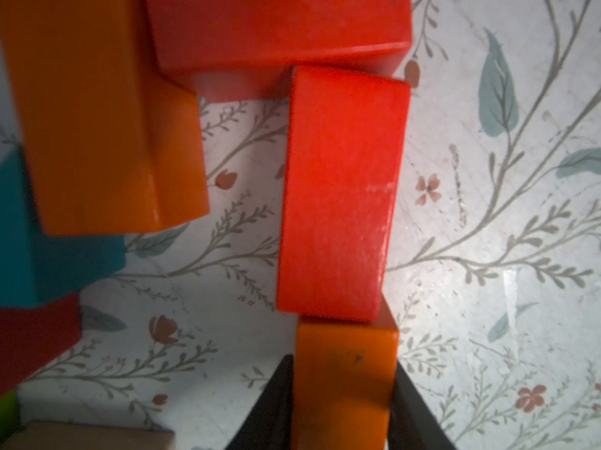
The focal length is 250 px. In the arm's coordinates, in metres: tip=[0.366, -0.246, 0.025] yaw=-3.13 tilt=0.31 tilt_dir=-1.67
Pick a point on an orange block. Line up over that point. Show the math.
Orange block: at (111, 124)
Going straight down, the gripper lands at: (338, 367)
Offset right in the picture ≈ -0.053 m
Offset up in the picture ≈ 0.078 m
Picture right, in the arm's axes = (cos(yaw), sin(yaw)) = (cos(-3.13), sin(-3.13)) = (-1.000, -0.012)
Picture up, in the arm's axes = (-sin(yaw), cos(yaw)) = (0.012, -1.000)
Move = offset right × picture right + offset up × picture up = -0.053 × (-1.000, -0.012) + 0.078 × (0.012, -1.000) = (0.054, -0.077) m
Target = tip + move = (0.366, -0.246) + (0.054, -0.077) = (0.420, -0.323) m
Length of the move = √(0.054² + (-0.077)²) = 0.094 m
Lined up before the move (within 0.02 m)? 0.094 ≥ 0.02, so no
